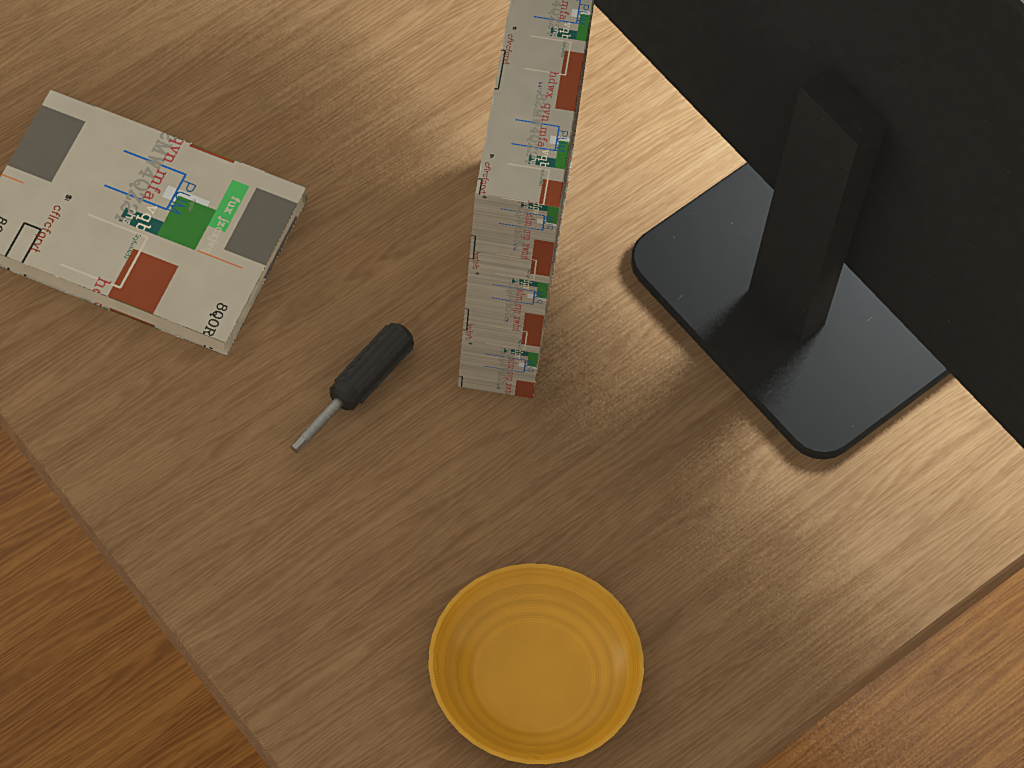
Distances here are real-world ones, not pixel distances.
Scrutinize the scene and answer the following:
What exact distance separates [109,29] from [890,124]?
0.644 m

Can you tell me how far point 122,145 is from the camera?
2242mm

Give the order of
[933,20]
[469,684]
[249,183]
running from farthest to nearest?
[249,183] > [469,684] > [933,20]

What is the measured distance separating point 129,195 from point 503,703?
18.30 inches

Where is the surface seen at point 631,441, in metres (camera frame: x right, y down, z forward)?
(0.084, 0.041, 2.179)

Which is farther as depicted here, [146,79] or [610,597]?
[146,79]

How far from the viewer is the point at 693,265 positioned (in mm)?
2235

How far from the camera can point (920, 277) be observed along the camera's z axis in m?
2.064

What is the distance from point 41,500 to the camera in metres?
2.965

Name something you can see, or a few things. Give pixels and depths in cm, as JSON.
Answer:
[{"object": "bowl", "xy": [536, 663], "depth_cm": 209.3}, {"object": "book", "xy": [142, 221], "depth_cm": 221.4}]

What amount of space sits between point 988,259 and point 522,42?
1.087 ft

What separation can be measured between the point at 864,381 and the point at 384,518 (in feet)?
1.171

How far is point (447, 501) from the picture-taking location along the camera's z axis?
214.9 centimetres

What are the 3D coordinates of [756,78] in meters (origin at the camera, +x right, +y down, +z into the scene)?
(0.165, -0.207, 2.092)

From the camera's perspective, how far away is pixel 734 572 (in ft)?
7.011

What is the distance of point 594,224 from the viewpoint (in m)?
2.258

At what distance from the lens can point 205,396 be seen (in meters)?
2.176

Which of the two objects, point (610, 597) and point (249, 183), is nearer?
point (610, 597)
